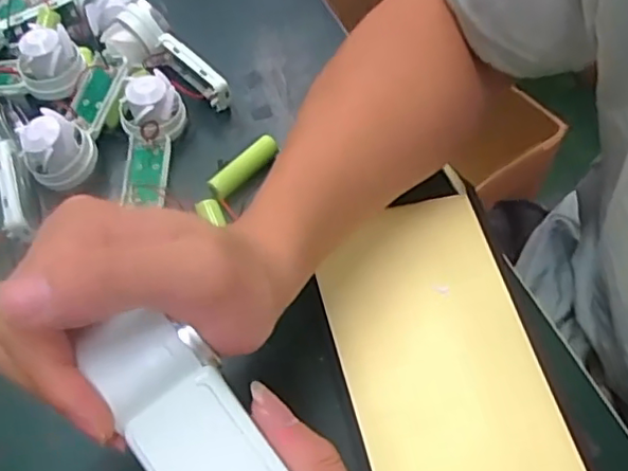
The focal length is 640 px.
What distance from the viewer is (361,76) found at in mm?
333

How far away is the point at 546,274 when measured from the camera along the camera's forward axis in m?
0.469

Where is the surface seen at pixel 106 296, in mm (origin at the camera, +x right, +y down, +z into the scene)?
(-64, 19, 194)

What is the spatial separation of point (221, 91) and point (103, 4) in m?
0.103

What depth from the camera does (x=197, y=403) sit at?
0.711 feet

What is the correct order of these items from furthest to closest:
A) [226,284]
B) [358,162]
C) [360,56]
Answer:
[360,56] → [358,162] → [226,284]

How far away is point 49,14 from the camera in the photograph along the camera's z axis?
43.4 centimetres

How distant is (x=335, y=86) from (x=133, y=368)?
0.607 ft

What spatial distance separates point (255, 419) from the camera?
0.219 m

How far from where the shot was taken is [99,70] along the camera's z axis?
0.404m

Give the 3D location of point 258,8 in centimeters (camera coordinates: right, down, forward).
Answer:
(-4.0, -16.1, 48.0)

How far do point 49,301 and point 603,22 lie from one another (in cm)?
25.1

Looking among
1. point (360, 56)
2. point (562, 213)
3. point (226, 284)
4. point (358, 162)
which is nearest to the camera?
point (226, 284)

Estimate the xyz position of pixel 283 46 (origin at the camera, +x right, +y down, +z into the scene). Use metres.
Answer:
(-0.022, -0.131, 0.465)

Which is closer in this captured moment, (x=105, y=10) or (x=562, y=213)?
(x=105, y=10)

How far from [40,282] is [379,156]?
18.0 centimetres

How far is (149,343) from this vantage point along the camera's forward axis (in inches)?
8.54

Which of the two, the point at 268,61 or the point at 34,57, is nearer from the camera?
the point at 34,57

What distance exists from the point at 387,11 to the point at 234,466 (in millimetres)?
262

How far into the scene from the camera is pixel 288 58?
0.460 meters

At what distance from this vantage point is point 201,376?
0.721 ft

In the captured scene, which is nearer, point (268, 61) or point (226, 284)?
point (226, 284)

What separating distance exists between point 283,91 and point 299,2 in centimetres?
8.2
